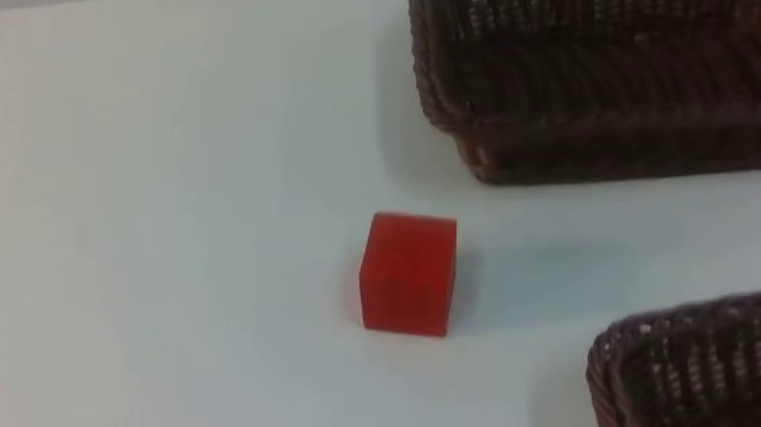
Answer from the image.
1. What would you say the width of the red cube is?
Options: 14.8 cm | 5.1 cm | 8.7 cm
5.1 cm
